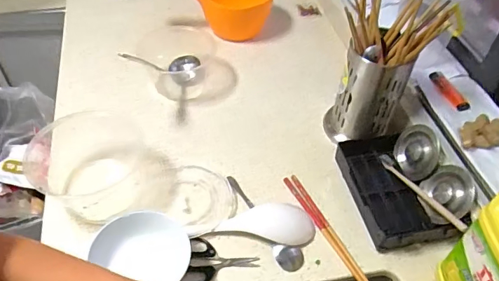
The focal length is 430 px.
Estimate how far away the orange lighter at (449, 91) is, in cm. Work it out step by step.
Opposite edges: (431, 72), (466, 110)
Real span ≈ 8.2 cm
Apparent span = √((466 - 431)² + (110 - 72)²) = 52 px
Depth = focal length · real span / apparent span = 430 · 8.2 / 52 = 67.8 cm
